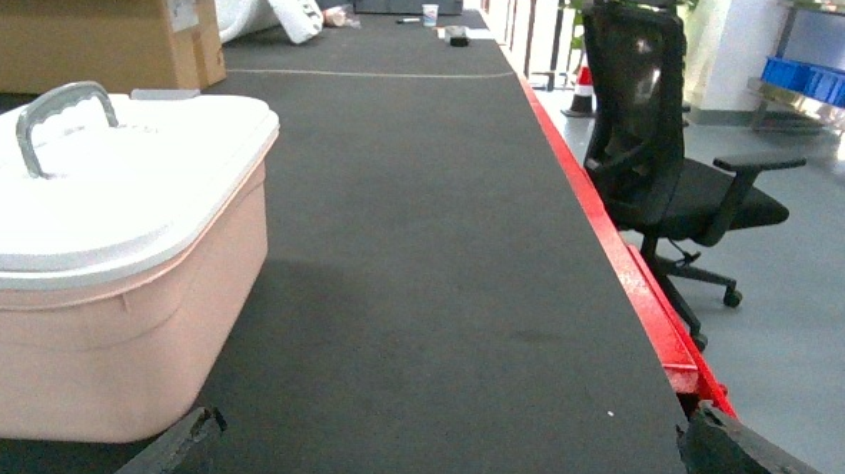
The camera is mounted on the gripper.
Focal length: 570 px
### how far is the hand from the grey handle seen at (67, 96) at the finger tips
Measure in m. Round it.
0.42m

### Say whether the lid seen at (127, 193) is less than 0.6m from the pincer tips. Reply YES or NO.
YES

